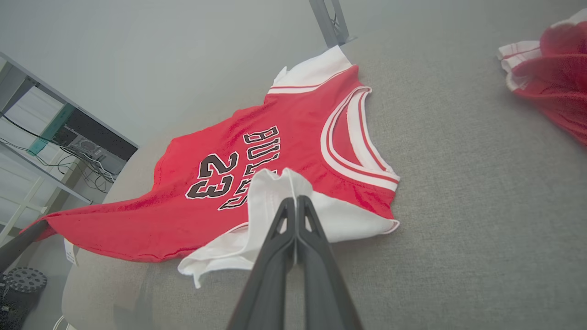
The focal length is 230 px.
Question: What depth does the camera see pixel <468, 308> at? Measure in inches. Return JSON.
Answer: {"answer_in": 6.4}

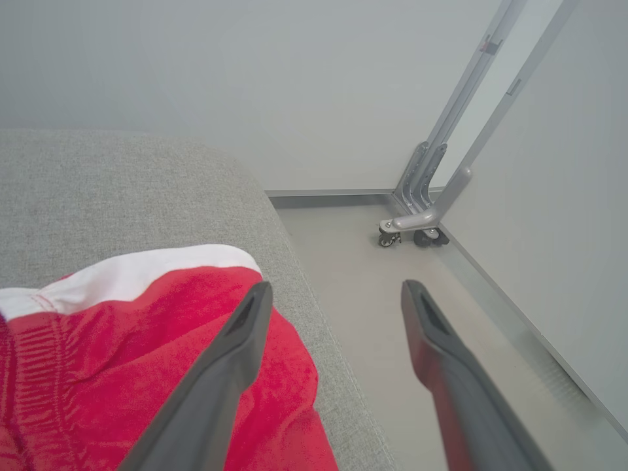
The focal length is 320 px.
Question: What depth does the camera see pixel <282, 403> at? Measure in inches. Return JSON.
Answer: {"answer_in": 5.7}

